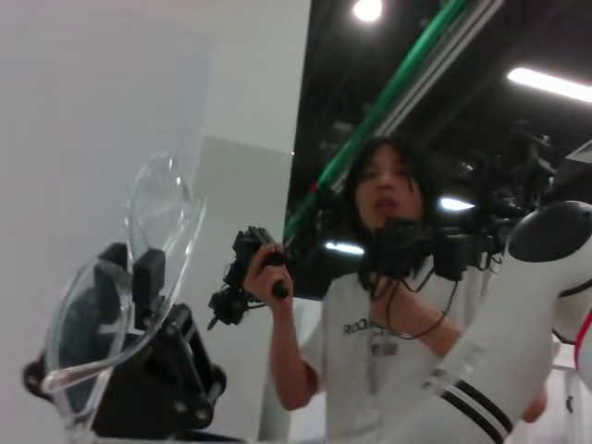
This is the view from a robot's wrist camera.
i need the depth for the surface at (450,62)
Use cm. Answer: 323
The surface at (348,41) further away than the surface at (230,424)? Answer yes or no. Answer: Yes
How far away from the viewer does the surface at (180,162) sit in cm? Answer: 83
